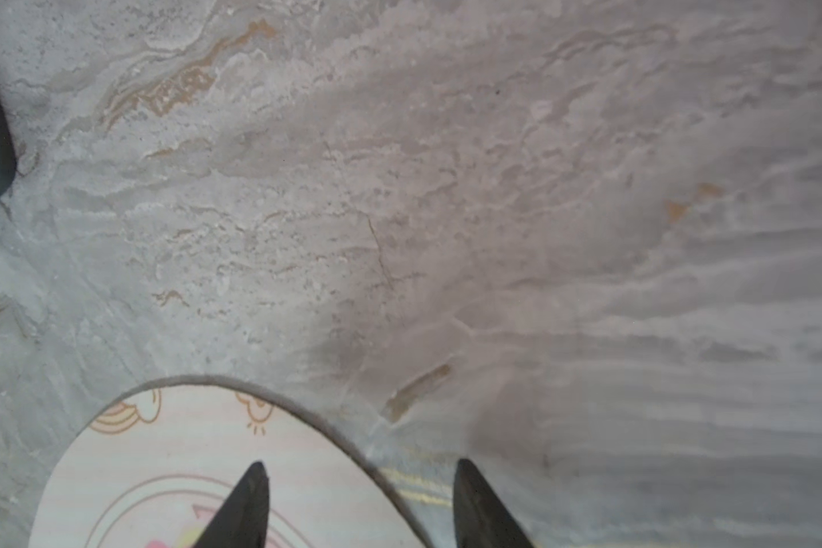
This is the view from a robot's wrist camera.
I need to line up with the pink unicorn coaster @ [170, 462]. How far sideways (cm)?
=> The left-right offset of the pink unicorn coaster @ [170, 462] with respect to the end effector is 7.0 centimetres to the left.
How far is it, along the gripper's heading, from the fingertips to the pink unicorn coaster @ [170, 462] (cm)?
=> For the fingertips to be even with the pink unicorn coaster @ [170, 462], the arm must advance 2.9 centimetres.
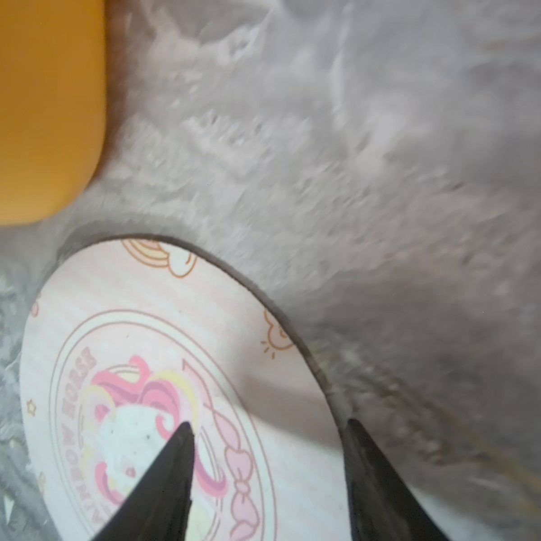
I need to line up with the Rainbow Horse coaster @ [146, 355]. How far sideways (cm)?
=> The left-right offset of the Rainbow Horse coaster @ [146, 355] with respect to the end effector is 5.5 centimetres to the left.
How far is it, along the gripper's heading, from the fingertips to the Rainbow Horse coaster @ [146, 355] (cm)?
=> For the fingertips to be even with the Rainbow Horse coaster @ [146, 355], the arm must advance 3.6 centimetres.
